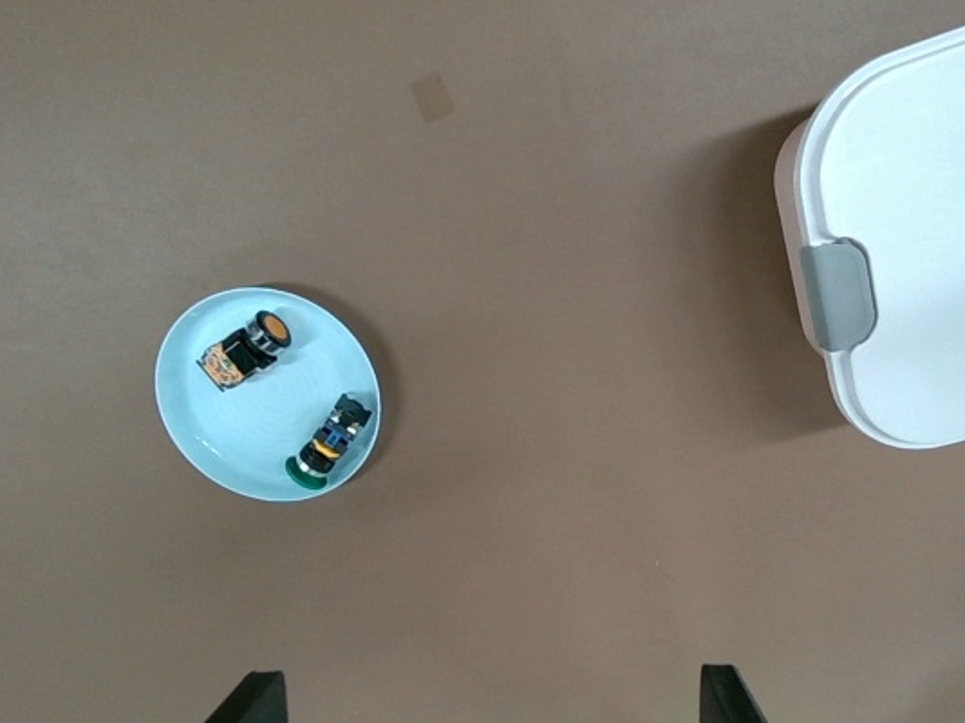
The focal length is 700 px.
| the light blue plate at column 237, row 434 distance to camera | 60.3 cm |
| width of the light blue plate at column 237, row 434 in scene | 18.4 cm |
